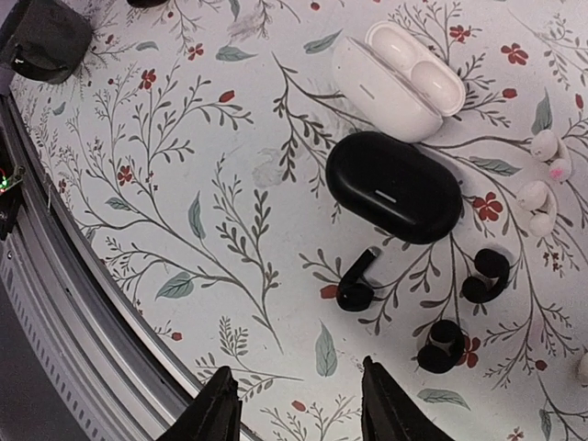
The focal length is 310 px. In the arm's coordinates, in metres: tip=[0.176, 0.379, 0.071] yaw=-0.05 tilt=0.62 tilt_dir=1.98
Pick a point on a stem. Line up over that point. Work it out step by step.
Stem: pixel (356, 286)
Where the gripper would land: (336, 331)
Gap right in the image ≈ 0.012 m
Gap up in the image ≈ 0.025 m
Image right, in the arm's axes = (cos(yaw), sin(yaw)) = (cos(-0.05), sin(-0.05)) = (0.999, -0.050)
Image up, in the arm's axes = (-sin(yaw), cos(yaw)) = (0.050, 0.999)
Move = gap right × image right + gap up × image up = 0.012 × (0.999, -0.050) + 0.025 × (0.050, 0.999) = (0.013, 0.024) m
Goal = tip + move = (0.176, 0.379) + (0.013, 0.024) = (0.189, 0.403) m
Distance to move = √(0.013² + 0.024²) = 0.027 m
Already lined up (within 0.02 m)? 0.027 ≥ 0.02, so no
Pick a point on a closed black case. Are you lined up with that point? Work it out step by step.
Closed black case: pixel (394, 187)
Where the gripper would land: (336, 331)
Gap right in the image ≈ 0.032 m
Gap up in the image ≈ 0.068 m
Image right, in the arm's axes = (cos(yaw), sin(yaw)) = (cos(-0.05), sin(-0.05)) = (0.999, -0.050)
Image up, in the arm's axes = (-sin(yaw), cos(yaw)) = (0.050, 0.999)
Move = gap right × image right + gap up × image up = 0.032 × (0.999, -0.050) + 0.068 × (0.050, 0.999) = (0.035, 0.066) m
Goal = tip + move = (0.176, 0.379) + (0.035, 0.066) = (0.211, 0.445) m
Distance to move = √(0.035² + 0.066²) = 0.075 m
Lined up (within 0.02 m)? 0.075 ≥ 0.02, so no
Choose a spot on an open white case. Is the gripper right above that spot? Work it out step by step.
Open white case: pixel (401, 77)
Where the gripper would land: (336, 331)
Gap right in the image ≈ 0.042 m
Gap up in the image ≈ 0.123 m
Image right, in the arm's axes = (cos(yaw), sin(yaw)) = (cos(-0.05), sin(-0.05)) = (0.999, -0.050)
Image up, in the arm's axes = (-sin(yaw), cos(yaw)) = (0.050, 0.999)
Move = gap right × image right + gap up × image up = 0.042 × (0.999, -0.050) + 0.123 × (0.050, 0.999) = (0.048, 0.121) m
Goal = tip + move = (0.176, 0.379) + (0.048, 0.121) = (0.224, 0.500) m
Distance to move = √(0.048² + 0.121²) = 0.130 m
Lined up (within 0.02 m)? 0.130 ≥ 0.02, so no
